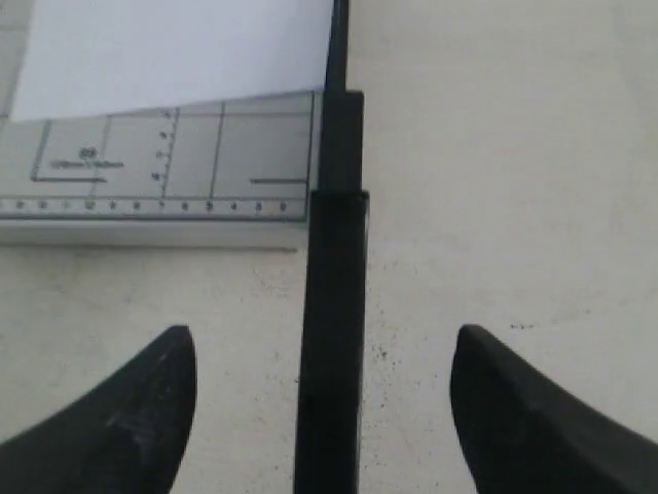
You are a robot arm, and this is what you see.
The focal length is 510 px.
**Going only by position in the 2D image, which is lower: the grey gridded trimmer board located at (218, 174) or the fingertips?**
The fingertips are lower in the 2D image.

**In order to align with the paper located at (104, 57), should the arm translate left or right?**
It's left for the paper.

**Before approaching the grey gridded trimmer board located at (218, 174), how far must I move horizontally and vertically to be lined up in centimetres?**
You'd go 4.4 cm to the left and 1.8 cm up.

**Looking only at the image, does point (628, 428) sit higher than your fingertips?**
No.

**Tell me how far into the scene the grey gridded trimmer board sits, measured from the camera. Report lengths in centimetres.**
21.1 cm.

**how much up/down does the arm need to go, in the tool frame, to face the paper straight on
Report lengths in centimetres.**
Jog 6.2 cm up.

